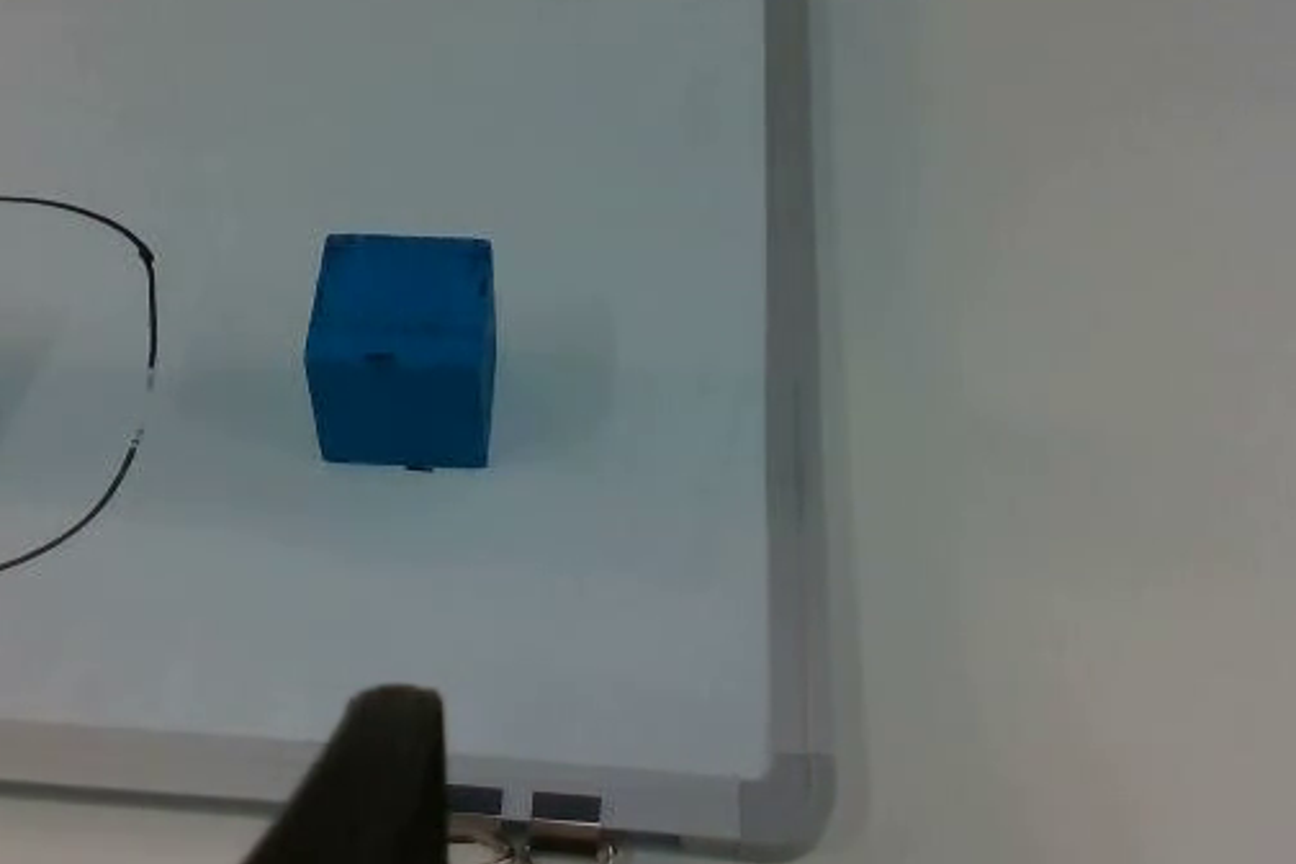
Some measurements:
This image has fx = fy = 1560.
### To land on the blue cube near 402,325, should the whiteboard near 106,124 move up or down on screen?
Down.

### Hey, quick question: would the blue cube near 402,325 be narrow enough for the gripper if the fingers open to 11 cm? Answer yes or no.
Yes.

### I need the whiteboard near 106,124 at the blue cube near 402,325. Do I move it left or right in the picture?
Right.

